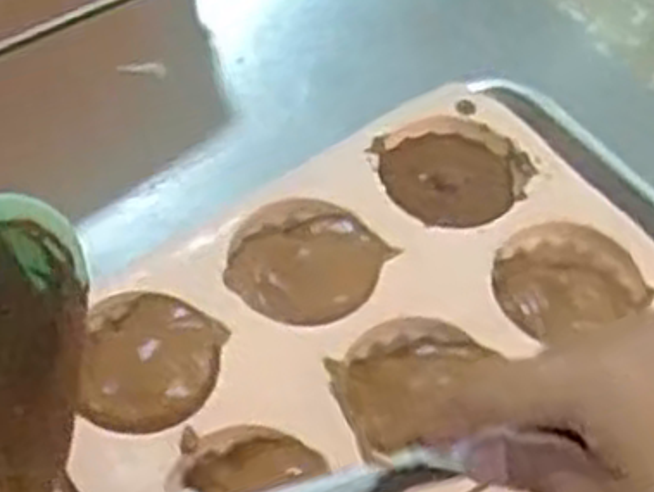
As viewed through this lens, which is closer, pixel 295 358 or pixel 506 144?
pixel 295 358

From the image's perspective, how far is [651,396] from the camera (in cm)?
33.3

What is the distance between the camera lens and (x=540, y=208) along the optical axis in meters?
0.593

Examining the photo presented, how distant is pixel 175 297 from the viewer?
549mm

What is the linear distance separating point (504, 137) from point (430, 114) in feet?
0.127

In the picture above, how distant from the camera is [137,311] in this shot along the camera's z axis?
0.546 metres

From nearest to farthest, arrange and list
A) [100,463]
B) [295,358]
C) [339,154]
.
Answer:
[100,463] < [295,358] < [339,154]

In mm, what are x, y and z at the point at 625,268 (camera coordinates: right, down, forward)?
(140, 10, 584)

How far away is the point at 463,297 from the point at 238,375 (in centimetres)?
10.8

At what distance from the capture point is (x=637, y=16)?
1811mm

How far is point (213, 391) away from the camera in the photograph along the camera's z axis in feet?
1.740

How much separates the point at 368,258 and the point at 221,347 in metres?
0.083

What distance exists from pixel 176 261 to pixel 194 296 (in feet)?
0.074

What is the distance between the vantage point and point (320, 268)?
56.8 centimetres

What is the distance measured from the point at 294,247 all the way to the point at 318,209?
2.6 cm

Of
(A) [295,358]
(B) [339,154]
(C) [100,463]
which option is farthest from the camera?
(B) [339,154]

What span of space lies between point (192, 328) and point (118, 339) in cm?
3.3

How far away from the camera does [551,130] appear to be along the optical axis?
2.031 ft

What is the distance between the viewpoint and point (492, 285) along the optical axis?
1.870ft

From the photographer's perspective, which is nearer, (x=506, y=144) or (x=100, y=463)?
(x=100, y=463)

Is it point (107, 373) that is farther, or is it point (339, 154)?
point (339, 154)

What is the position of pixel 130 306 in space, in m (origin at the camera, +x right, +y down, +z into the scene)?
(-0.088, 0.027, 0.548)

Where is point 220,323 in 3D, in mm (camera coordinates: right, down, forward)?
(-47, 34, 542)
